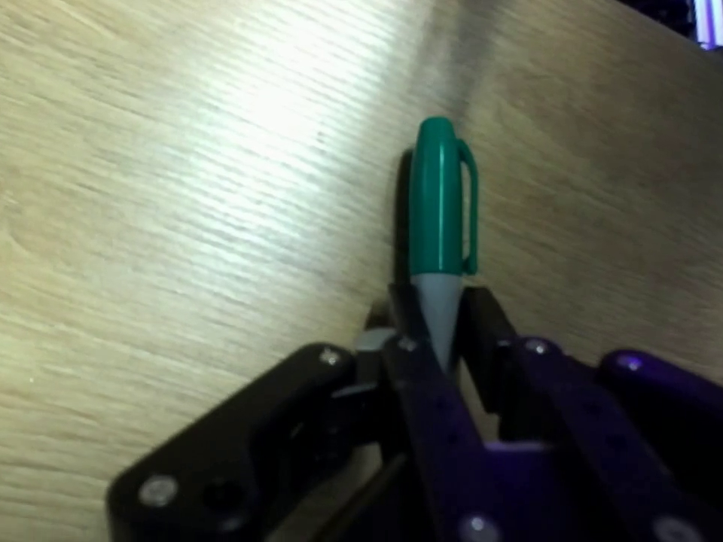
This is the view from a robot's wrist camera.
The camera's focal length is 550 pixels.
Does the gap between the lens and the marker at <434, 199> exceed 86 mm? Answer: Yes.
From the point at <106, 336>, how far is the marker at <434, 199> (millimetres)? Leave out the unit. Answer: 111
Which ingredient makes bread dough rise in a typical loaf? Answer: Yeast
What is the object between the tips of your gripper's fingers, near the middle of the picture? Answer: It is a marker with a green cap.
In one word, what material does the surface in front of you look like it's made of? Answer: Wood
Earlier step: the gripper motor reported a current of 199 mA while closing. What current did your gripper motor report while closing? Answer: The gripper motor reported a current of 199 mA.
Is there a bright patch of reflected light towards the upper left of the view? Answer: Yes, there is.
